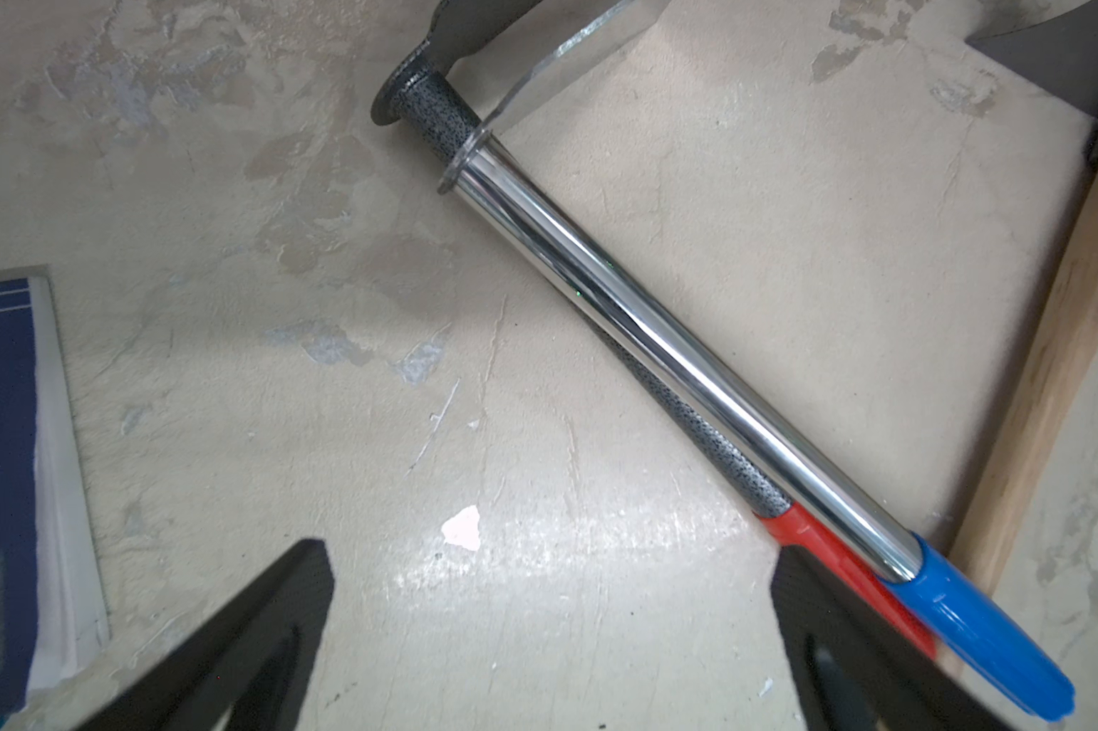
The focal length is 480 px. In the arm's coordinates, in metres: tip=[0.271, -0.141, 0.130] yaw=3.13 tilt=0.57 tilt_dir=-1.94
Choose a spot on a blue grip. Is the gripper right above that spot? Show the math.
Blue grip: pixel (990, 633)
Spot straight below the gripper: (502, 440)
Gap right in the picture ≈ 0.202 m
Gap up in the picture ≈ -0.078 m
Picture right, in the arm's axes = (cos(yaw), sin(yaw)) = (cos(3.13), sin(3.13)) = (-1.000, 0.012)
Picture up, in the arm's axes = (-sin(yaw), cos(yaw)) = (-0.012, -1.000)
Move = gap right × picture right + gap up × picture up = 0.202 × (-1.000, 0.012) + (-0.078) × (-0.012, -1.000) = (-0.201, 0.080) m
Target = tip + move = (0.271, -0.141) + (-0.201, 0.080) = (0.070, -0.061) m
Length of the move = √((-0.201)² + 0.080²) = 0.216 m
Lined up (within 0.02 m)? 0.216 ≥ 0.02, so no
